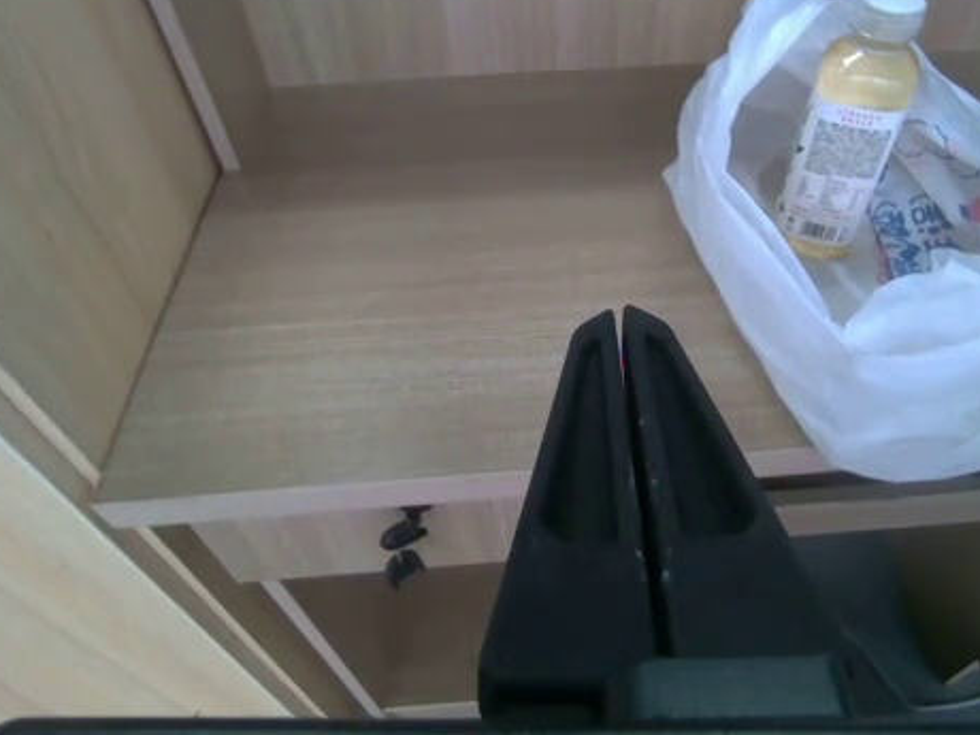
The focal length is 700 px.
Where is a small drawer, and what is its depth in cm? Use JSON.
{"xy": [320, 544], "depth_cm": 46.7}
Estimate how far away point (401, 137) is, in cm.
61.9
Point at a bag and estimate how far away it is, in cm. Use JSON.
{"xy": [897, 333], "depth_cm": 35.9}
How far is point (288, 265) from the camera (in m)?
0.515
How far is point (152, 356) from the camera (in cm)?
46.1
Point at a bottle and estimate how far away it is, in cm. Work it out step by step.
Position in the image: (870, 67)
Endpoints: (809, 103), (892, 136)
Size in pixels = √((892 - 809)² + (136 - 103)²) = 89 px
Physical size ≈ 5.6 cm
Distance = focal length · physical size / size in pixels = 700 · 5.6 / 89 = 44.0 cm
